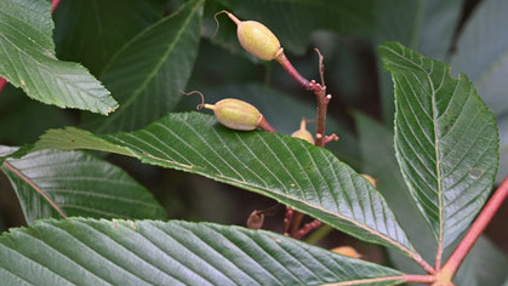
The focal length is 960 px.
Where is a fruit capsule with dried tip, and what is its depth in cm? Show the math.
Pixel: (256, 39)
Edges: (222, 11), (278, 56)
Apparent span = √((278 - 222)² + (56 - 11)²) = 72 px
True span ≈ 2.3 cm
Distance from the camera = focal length × true span / apparent span = 960 × 2.3 / 72 = 30.7 cm
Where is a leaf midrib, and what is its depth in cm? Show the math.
Pixel: (262, 189)
Edges: (102, 136), (417, 255)
Apparent span = √((417 - 102)² + (255 - 136)²) = 337 px
True span ≈ 9.8 cm
Distance from the camera = focal length × true span / apparent span = 960 × 9.8 / 337 = 27.9 cm
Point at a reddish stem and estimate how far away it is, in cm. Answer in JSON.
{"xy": [3, 81], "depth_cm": 31.7}
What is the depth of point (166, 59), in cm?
35.0
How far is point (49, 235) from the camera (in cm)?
26.7
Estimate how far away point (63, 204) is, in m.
0.319
